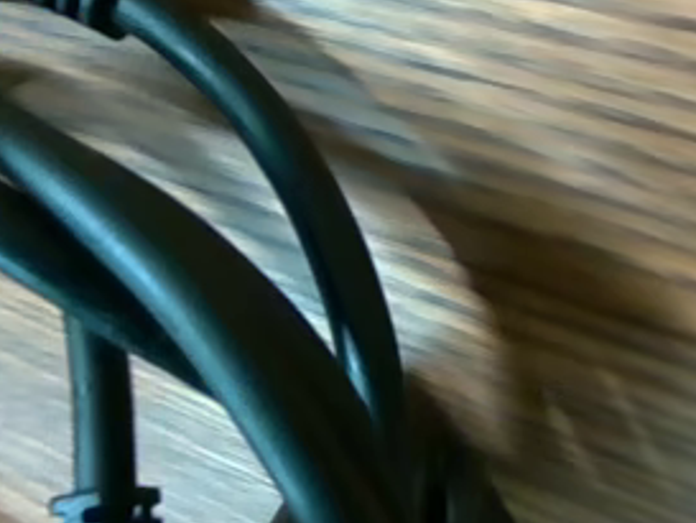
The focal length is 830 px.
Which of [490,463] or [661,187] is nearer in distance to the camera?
[661,187]

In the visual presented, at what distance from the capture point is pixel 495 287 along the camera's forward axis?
85mm

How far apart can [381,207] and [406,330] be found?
14mm

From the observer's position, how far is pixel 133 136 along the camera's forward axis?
0.100 metres

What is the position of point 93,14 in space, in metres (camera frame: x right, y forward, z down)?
(-0.026, 0.084, -0.025)

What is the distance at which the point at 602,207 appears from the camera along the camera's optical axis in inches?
2.98

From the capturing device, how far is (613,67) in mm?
70

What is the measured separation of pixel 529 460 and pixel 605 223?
0.030 meters

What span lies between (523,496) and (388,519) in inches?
1.19

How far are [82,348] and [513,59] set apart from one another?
0.063 m

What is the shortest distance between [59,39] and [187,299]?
1.84 inches

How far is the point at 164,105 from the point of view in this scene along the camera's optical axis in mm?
96

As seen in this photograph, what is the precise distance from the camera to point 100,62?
0.320 feet

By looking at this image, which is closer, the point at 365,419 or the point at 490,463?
the point at 365,419

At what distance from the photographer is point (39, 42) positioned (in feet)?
0.331

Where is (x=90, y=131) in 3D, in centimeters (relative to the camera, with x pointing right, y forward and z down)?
(-3.2, 10.3, -1.6)

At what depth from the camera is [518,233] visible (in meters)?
0.081

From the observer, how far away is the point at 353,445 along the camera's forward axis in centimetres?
6.9

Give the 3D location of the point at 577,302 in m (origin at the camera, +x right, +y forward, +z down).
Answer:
(0.023, 0.081, 0.004)
